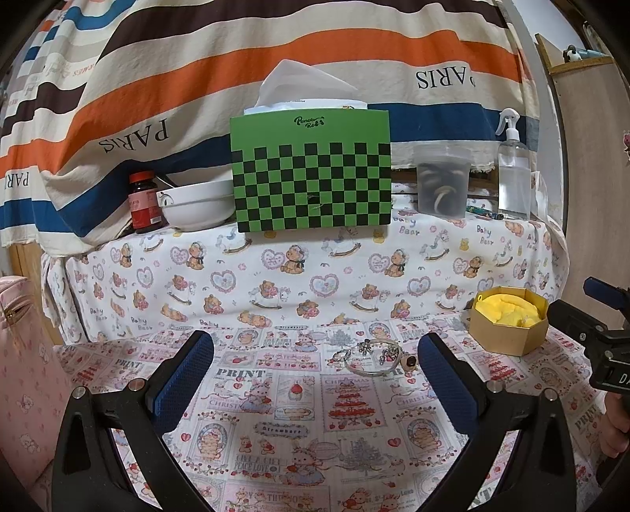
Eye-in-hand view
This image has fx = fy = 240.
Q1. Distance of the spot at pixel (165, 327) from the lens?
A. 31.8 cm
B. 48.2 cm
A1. A. 31.8 cm

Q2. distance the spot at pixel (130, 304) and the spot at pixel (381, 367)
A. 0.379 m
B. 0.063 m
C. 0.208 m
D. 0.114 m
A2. A. 0.379 m

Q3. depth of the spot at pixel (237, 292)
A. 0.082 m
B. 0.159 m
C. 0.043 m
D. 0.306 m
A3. D. 0.306 m

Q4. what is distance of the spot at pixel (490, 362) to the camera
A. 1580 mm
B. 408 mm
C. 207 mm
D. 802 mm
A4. C. 207 mm

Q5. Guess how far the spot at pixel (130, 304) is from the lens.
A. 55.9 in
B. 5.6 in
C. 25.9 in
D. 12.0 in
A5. D. 12.0 in

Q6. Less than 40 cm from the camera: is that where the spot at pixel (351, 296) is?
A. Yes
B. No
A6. A. Yes

